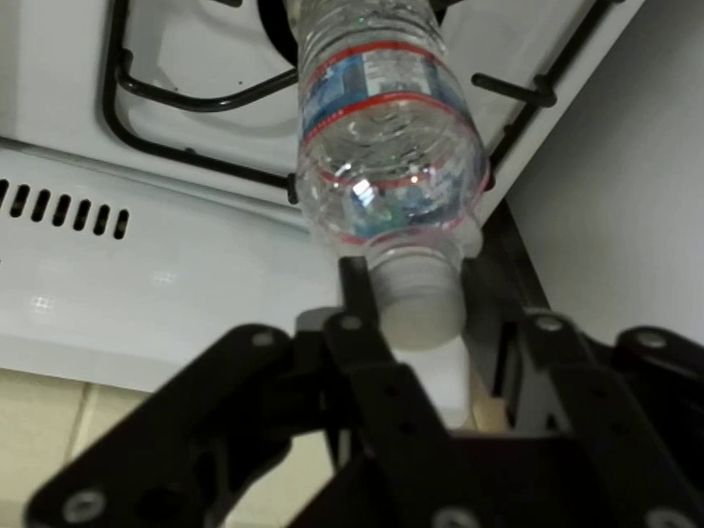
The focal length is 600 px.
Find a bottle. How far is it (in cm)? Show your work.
Position in the image: (391, 175)
Edges: (300, 149), (478, 137)
Apparent span = √((478 - 300)² + (149 - 137)²) = 178 px
Real span ≈ 5.7 cm
Depth = focal length · real span / apparent span = 600 · 5.7 / 178 = 19.2 cm
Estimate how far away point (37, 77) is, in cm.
31.4
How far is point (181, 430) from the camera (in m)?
0.093
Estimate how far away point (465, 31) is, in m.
0.316
